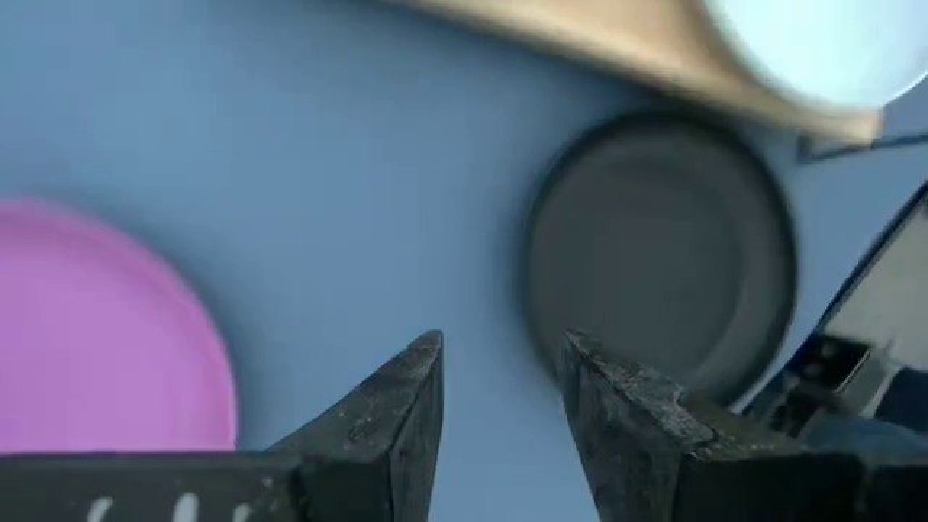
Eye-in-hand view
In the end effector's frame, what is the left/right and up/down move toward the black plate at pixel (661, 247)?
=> 0.116m right; 0.038m down
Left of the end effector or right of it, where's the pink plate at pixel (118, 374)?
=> left
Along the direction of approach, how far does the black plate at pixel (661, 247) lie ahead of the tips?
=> 0.196m
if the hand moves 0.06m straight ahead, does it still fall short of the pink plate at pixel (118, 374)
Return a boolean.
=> true
